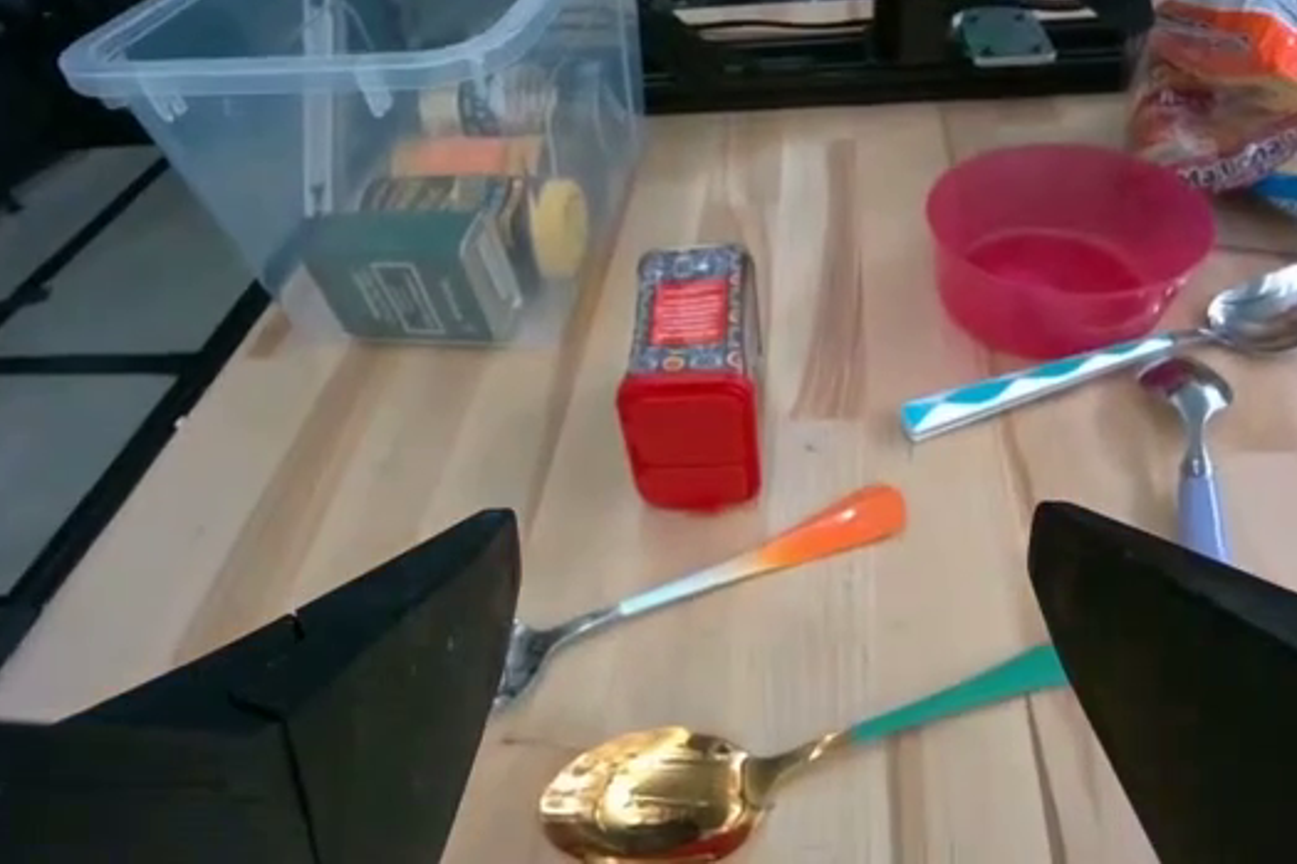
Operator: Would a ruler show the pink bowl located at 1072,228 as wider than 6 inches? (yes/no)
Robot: no
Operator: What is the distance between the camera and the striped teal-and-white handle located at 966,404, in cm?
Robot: About 32.3 centimetres.
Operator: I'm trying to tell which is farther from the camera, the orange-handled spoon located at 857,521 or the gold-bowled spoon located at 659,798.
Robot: The orange-handled spoon is the more distant one.
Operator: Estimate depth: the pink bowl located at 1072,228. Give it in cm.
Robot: That's 40.2 centimetres.
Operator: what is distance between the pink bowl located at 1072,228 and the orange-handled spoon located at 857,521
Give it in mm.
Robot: I get 209 millimetres.
